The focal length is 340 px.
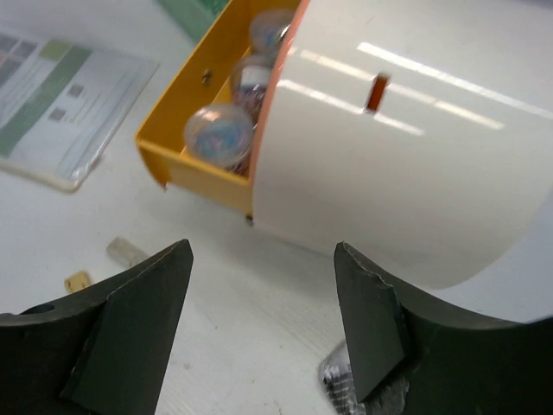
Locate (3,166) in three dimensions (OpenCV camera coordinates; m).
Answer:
(-0.364, -0.061, 0.444)

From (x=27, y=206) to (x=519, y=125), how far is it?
0.510 m

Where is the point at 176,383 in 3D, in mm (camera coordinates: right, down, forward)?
(-103, 176, 346)

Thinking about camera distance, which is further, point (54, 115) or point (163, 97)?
point (54, 115)

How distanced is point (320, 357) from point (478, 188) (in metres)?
0.243

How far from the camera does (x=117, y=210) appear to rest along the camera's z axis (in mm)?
422

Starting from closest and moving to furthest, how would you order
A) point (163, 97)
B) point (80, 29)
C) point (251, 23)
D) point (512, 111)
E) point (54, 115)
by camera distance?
1. point (512, 111)
2. point (163, 97)
3. point (251, 23)
4. point (54, 115)
5. point (80, 29)

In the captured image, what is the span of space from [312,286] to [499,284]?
8.59 inches

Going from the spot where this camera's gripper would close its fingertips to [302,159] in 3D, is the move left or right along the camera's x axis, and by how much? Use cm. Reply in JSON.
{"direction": "right", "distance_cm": 2.2}

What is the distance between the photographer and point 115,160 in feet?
1.477

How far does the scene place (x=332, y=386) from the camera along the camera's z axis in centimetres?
33.1

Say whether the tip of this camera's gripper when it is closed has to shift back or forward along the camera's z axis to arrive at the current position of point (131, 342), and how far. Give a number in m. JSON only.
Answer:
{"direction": "back", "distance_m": 0.061}

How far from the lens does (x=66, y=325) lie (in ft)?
0.200

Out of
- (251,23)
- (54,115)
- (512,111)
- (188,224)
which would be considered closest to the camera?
(512,111)

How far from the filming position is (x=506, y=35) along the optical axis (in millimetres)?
198

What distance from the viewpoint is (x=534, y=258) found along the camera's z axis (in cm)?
40.1

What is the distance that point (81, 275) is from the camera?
38.1cm

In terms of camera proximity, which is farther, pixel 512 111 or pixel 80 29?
pixel 80 29

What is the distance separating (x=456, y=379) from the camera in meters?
0.056

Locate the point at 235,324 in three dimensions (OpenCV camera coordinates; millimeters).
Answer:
(-45, 122, 369)

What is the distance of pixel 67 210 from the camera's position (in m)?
0.421

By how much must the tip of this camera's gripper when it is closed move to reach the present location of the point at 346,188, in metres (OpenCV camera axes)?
(0.048, -0.031, 0.054)

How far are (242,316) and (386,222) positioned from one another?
0.719ft

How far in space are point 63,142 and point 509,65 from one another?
503 millimetres

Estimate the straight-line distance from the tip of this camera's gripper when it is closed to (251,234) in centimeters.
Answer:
26.2

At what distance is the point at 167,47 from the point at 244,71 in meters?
0.301

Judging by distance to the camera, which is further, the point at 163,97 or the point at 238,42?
the point at 238,42
